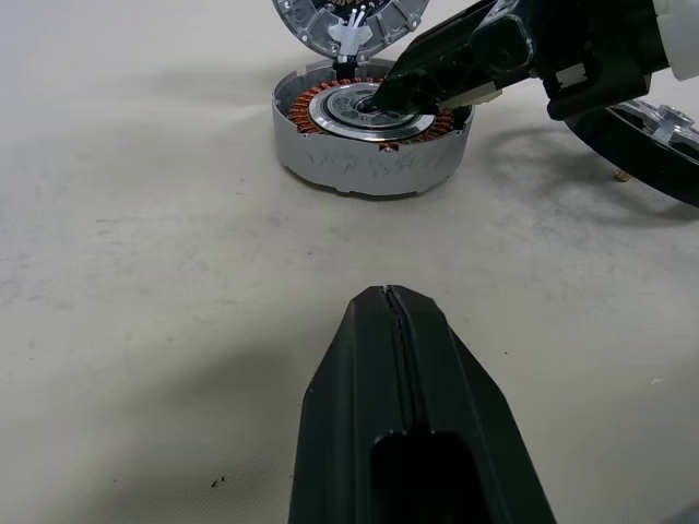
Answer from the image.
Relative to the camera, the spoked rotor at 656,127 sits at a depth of 0.187m.
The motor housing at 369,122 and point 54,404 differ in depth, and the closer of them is point 54,404.
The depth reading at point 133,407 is 0.119m.
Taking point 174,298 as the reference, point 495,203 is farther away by 0.044m.
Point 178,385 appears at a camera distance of 0.124m.
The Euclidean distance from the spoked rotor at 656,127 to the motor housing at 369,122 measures 0.127m.
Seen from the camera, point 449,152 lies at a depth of 0.184m.
